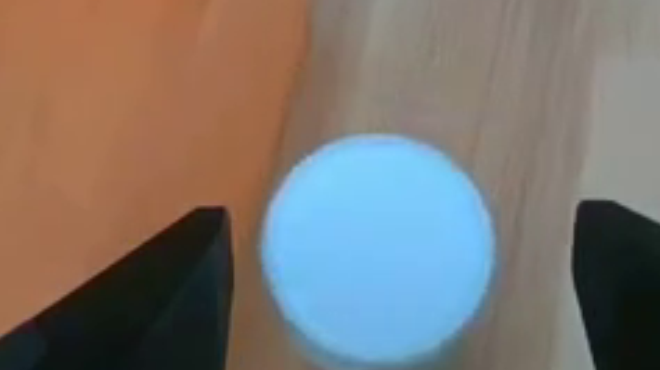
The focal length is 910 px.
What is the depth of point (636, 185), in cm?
16.2
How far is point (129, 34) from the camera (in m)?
0.19
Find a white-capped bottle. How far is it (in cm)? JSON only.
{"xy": [374, 248], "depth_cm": 10.0}
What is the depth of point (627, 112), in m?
0.17
